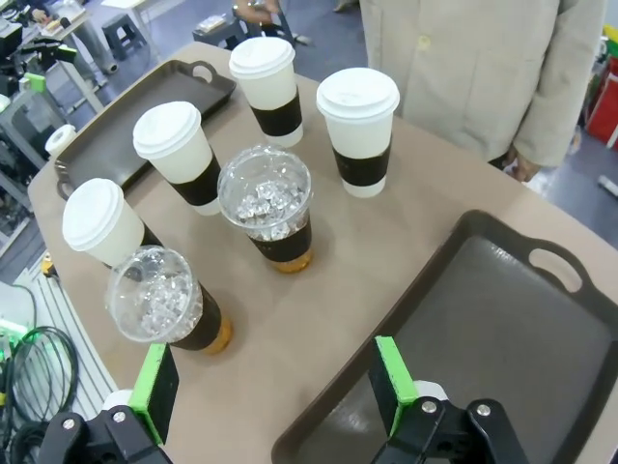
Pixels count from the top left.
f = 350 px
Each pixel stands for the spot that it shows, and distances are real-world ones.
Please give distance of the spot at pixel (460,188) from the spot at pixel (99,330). 0.565 m
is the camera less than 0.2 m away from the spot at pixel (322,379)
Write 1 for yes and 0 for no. 0
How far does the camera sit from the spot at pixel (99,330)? 0.448 m
